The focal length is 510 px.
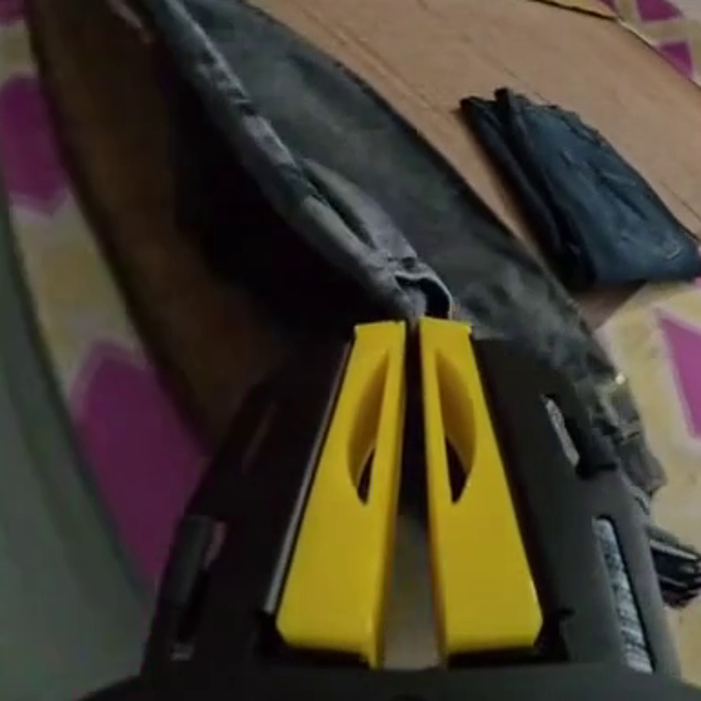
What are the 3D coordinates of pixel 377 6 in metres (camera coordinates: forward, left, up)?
(0.883, -0.036, 0.678)

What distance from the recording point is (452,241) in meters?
0.527

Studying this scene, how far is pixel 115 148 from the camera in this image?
48.2 centimetres

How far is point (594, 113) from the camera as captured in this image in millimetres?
912

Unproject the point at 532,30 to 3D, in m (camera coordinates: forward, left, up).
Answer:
(1.121, -0.453, 0.833)

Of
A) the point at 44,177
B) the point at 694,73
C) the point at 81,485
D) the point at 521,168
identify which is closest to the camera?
the point at 81,485

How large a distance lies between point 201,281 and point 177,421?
121 millimetres

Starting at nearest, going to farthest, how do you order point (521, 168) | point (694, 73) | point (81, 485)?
point (81, 485)
point (521, 168)
point (694, 73)

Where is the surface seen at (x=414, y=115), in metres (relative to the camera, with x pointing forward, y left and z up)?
(0.665, -0.083, 0.325)

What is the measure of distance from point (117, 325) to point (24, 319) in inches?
3.18

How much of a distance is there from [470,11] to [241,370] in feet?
3.647

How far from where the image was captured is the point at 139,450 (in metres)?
0.346

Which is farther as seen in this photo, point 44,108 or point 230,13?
point 230,13

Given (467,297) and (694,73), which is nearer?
(467,297)

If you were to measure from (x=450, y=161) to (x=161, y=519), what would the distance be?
52.9 centimetres

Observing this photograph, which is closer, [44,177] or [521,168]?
[44,177]

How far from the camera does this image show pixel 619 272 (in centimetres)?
53.6

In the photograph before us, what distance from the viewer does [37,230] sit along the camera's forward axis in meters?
0.420

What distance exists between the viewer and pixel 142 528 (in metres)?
0.321

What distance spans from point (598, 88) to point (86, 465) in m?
1.234

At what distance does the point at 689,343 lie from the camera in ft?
1.873

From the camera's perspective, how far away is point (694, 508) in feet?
1.408

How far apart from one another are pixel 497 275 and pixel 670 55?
1940mm
